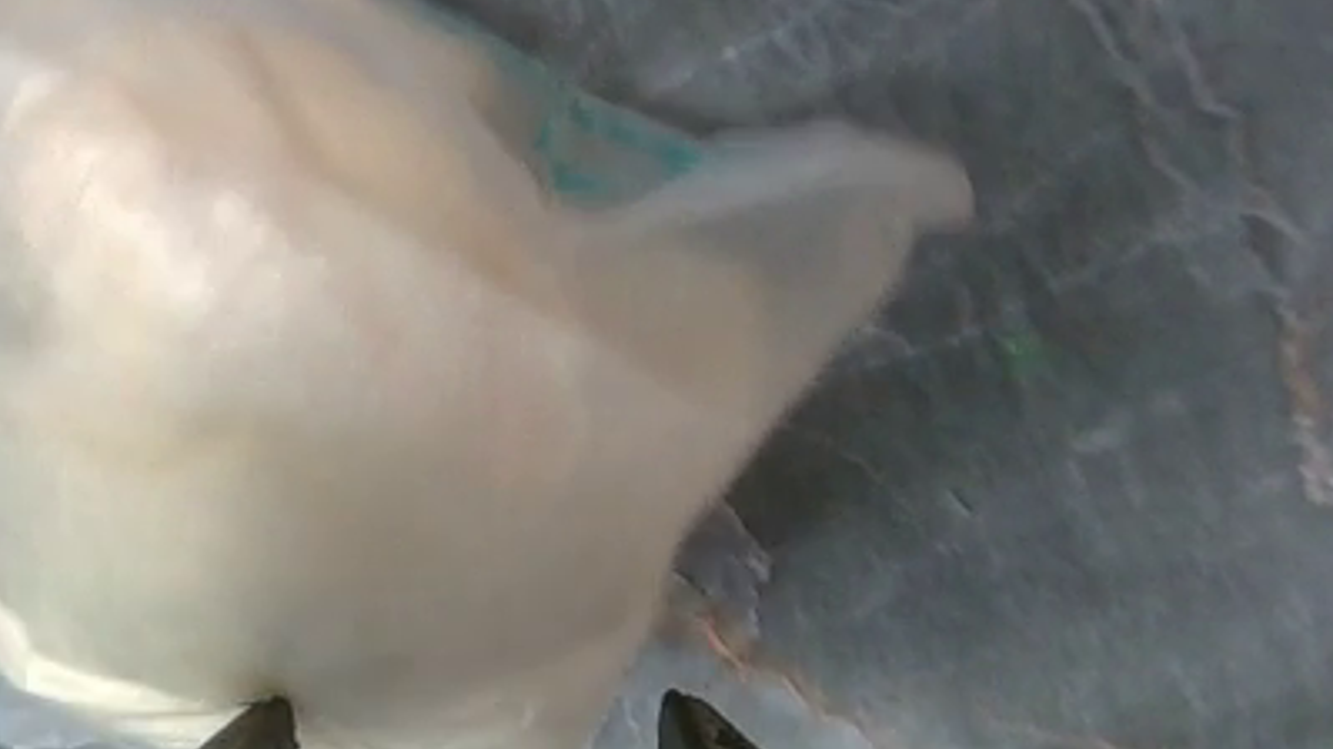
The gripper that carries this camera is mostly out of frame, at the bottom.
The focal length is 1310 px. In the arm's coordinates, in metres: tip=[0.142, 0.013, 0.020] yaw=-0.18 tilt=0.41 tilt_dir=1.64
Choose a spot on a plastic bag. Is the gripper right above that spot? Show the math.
Plastic bag: at (339, 352)
Where the gripper would land: (470, 740)
Error right in the image ~ -0.012 m
Error up in the image ~ 0.047 m
Image right, in the arm's axes = (cos(yaw), sin(yaw)) = (cos(-0.18), sin(-0.18)) = (0.984, -0.179)
Image up, in the arm's axes = (-sin(yaw), cos(yaw)) = (0.179, 0.984)
Move = error right * image right + error up * image up = -0.012 * (0.984, -0.179) + 0.047 * (0.179, 0.984) = (-0.003, 0.048) m
Target = tip + move = (0.142, 0.013) + (-0.003, 0.048) = (0.139, 0.061) m
Length of the move = sqrt((-0.003)**2 + 0.048**2) = 0.048 m
Lined up (within 0.02 m)? 0.048 >= 0.02, so no
